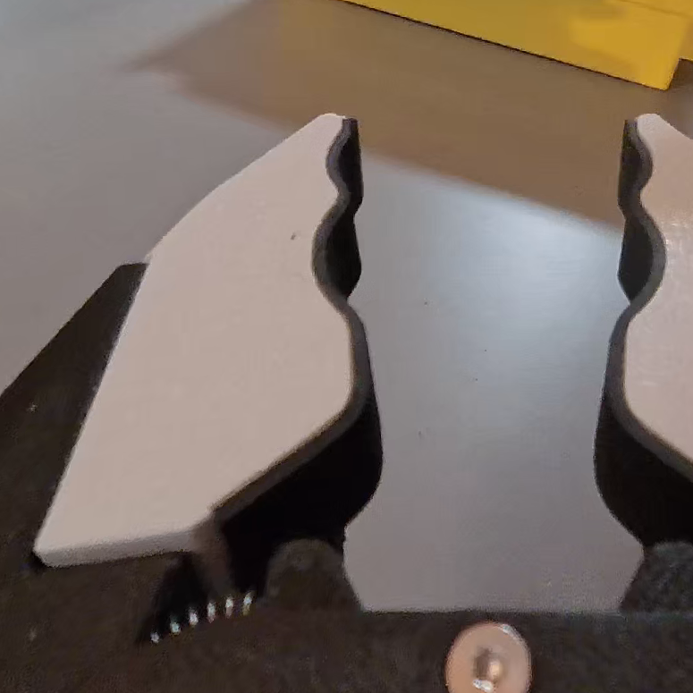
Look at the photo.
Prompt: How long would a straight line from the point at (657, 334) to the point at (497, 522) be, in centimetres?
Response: 15.1 centimetres

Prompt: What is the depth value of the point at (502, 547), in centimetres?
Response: 21.4 centimetres

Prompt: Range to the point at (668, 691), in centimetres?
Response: 5.2 centimetres

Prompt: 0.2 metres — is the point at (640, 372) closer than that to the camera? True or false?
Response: true

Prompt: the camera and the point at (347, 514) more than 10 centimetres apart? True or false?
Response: false

